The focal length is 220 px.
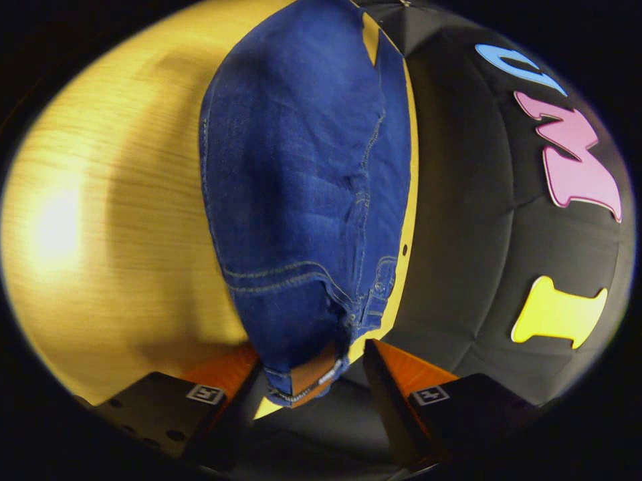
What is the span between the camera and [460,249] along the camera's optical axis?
0.419 m

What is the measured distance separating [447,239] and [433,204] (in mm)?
102

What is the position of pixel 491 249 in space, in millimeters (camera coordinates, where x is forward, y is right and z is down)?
(359, 376, 19)

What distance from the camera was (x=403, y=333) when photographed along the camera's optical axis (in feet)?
1.681

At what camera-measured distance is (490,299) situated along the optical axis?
1.155ft

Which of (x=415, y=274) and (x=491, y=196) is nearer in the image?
(x=491, y=196)

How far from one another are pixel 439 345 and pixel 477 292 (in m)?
0.186

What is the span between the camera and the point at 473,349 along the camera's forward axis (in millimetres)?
357

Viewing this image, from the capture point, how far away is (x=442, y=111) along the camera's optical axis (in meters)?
0.409

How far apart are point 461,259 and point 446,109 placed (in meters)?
0.452

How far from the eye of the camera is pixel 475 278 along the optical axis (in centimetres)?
38.6

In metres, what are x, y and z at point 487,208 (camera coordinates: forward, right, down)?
(0.366, 0.371, -0.085)

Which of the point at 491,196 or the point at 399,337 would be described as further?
the point at 399,337

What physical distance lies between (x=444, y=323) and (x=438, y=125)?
22.73 inches

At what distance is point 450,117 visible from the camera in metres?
0.396

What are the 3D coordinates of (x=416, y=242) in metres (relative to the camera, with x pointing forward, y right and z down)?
(0.508, 0.243, 0.006)

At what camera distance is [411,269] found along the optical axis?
1.700ft

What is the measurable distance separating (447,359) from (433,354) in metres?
0.045

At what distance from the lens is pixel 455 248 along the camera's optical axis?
16.90 inches

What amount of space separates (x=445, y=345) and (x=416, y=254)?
0.289m
